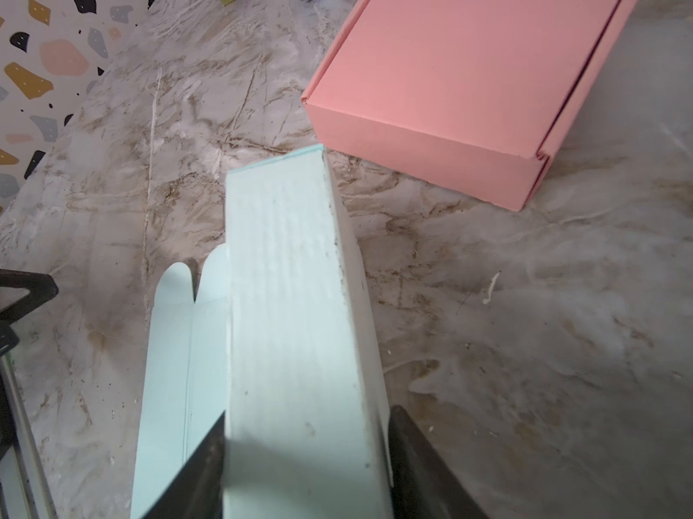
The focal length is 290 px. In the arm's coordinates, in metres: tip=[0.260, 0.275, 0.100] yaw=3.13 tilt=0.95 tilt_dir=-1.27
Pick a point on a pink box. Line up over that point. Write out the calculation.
Pink box: at (448, 89)
Going straight down, the gripper lands at: (309, 422)
Gap right in the image: about 0.069 m
Gap up in the image: about 0.152 m
Image right, in the arm's axes = (cos(yaw), sin(yaw)) = (cos(3.13), sin(3.13)) = (-1.000, 0.012)
Image up, in the arm's axes = (-sin(yaw), cos(yaw)) = (-0.012, -1.000)
Move = gap right * image right + gap up * image up = 0.069 * (-1.000, 0.012) + 0.152 * (-0.012, -1.000) = (-0.071, -0.151) m
Target = tip + move = (0.260, 0.275) + (-0.071, -0.151) = (0.189, 0.124) m
Distance to move = sqrt((-0.071)^2 + (-0.151)^2) = 0.167 m
Lined up to begin with (within 0.02 m)? 0.167 >= 0.02, so no
